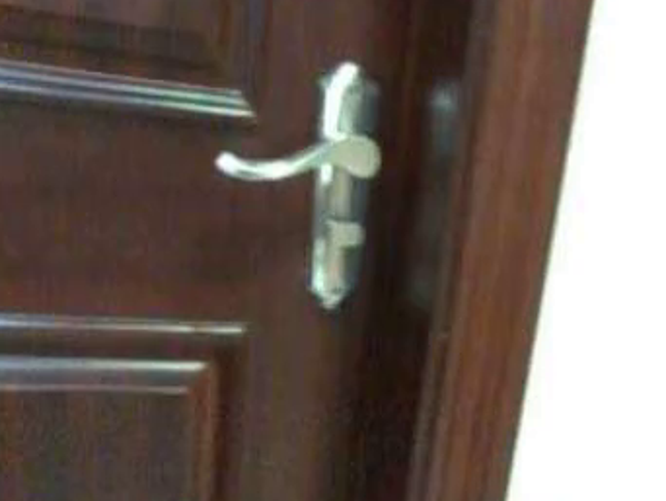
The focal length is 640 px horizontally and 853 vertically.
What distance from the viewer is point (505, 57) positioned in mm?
443

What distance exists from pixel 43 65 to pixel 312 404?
29.8 cm

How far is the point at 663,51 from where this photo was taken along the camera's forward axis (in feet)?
1.516

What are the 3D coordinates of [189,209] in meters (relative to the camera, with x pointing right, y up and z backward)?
(-0.114, 0.023, -0.510)

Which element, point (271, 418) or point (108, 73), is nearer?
point (108, 73)

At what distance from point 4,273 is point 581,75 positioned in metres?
0.438

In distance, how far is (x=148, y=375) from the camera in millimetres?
528

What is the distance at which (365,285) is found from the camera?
554 millimetres

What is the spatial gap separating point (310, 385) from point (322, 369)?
0.015 metres

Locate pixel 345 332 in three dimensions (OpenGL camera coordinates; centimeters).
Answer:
(1.2, -5.5, -56.0)

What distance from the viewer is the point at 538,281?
18.38 inches

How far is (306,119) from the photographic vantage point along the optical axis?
519 millimetres

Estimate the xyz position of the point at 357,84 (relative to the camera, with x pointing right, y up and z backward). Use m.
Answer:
(0.020, 0.097, -0.517)

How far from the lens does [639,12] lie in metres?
0.454

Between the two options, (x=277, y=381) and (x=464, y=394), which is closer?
(x=464, y=394)

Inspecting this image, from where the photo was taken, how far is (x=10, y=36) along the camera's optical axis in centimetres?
45.9

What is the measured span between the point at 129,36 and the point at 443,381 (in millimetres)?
302

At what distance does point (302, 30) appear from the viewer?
504 mm

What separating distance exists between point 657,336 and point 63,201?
0.469m

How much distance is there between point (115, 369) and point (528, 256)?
1.094 feet
